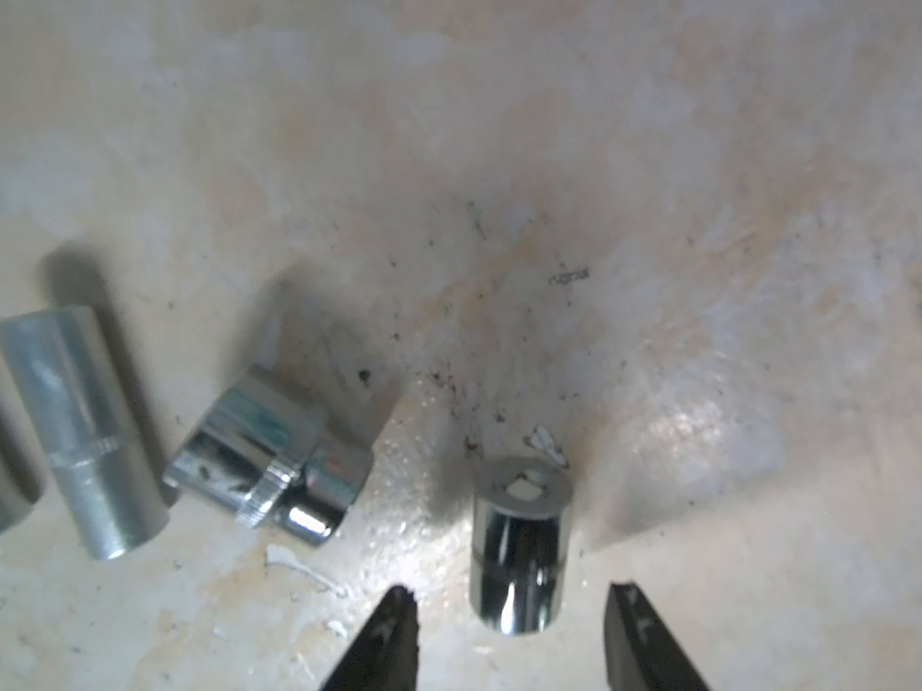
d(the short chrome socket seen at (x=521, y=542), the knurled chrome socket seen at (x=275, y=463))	2 inches.
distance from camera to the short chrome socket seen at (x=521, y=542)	3 inches.
